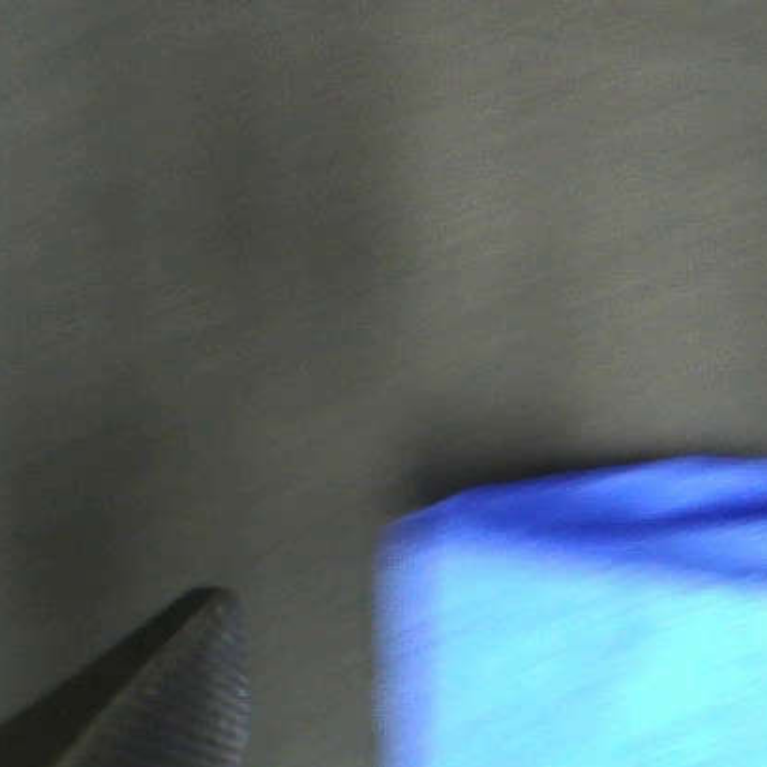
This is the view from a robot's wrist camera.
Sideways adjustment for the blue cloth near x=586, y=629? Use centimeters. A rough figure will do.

Right by 2 cm.

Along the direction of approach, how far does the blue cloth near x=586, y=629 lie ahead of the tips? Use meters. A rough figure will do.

0.13 m.

